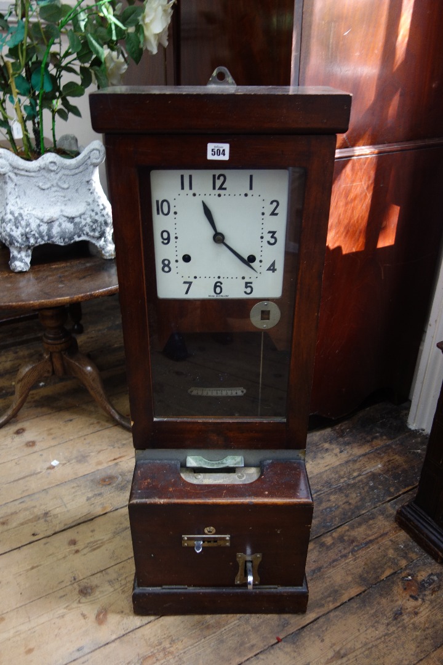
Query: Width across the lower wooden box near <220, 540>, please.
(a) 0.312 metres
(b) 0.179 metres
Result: a
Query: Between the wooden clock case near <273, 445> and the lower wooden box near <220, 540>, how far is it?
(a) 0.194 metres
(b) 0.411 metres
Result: a
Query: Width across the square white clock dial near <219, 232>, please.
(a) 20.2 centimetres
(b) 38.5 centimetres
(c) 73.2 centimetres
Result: a
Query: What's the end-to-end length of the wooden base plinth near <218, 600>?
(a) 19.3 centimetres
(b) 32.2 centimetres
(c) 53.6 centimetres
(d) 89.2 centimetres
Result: b
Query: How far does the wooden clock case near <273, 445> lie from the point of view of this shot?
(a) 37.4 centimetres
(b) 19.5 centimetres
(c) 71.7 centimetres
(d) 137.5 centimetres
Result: d
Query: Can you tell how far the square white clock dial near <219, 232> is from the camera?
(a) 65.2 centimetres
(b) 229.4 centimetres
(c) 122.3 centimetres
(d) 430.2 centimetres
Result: c
